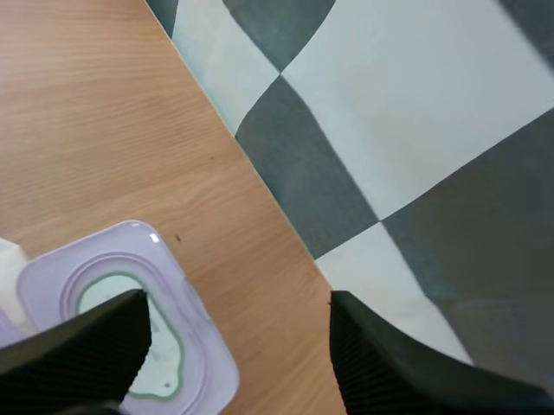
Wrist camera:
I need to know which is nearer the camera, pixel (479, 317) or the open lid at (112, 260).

open lid at (112, 260)

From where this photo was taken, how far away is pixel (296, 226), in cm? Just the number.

33.7

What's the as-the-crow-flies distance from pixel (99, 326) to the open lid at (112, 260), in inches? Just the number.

3.7

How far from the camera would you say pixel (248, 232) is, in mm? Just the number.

310

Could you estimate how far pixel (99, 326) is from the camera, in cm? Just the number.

8.6

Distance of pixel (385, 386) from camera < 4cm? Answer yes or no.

no

